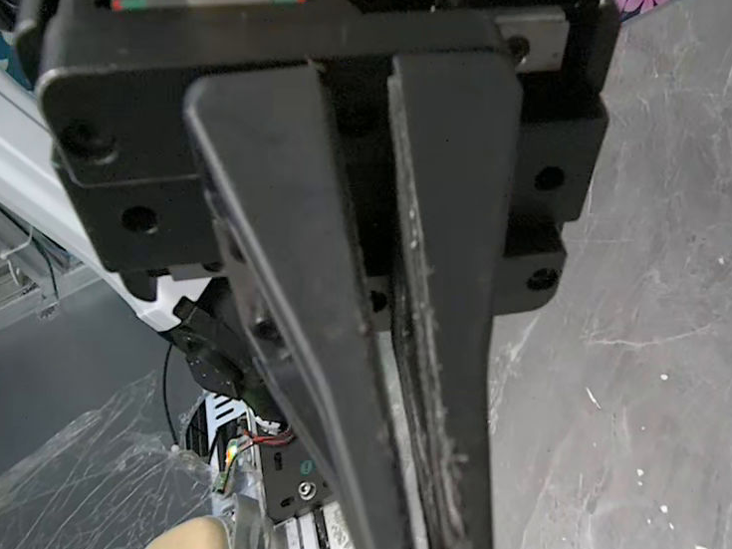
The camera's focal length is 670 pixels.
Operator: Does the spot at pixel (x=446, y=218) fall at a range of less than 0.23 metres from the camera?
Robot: Yes.
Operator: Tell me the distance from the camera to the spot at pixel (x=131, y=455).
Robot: 0.594 metres.
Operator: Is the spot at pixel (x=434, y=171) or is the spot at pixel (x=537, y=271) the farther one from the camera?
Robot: The spot at pixel (x=537, y=271).
